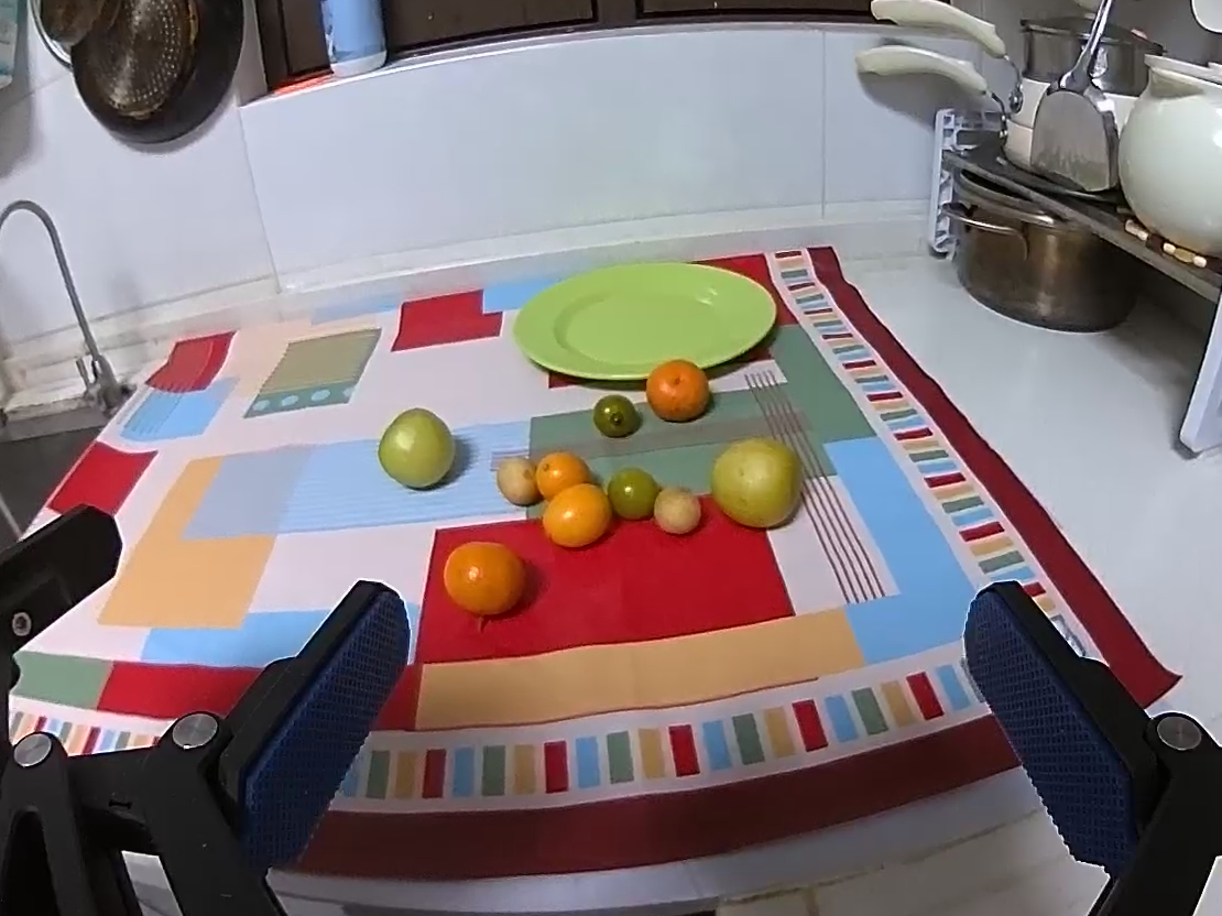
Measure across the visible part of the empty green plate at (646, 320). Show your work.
Actual span ≈ 22.5 cm
Edge pixels: (510, 323), (774, 323)
Apparent span = 774 - 510 = 264 px
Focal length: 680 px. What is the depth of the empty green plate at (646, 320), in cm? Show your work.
Depth = focal length * actual span / apparent span = 680 * 22.5 / 264 = 58.0 cm
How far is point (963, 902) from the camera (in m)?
0.180
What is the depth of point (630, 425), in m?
0.447
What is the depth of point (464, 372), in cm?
54.1
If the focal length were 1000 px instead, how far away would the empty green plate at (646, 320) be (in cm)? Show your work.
Depth = focal length * actual span / apparent span = 1000 * 22.5 / 264 = 85.2 cm
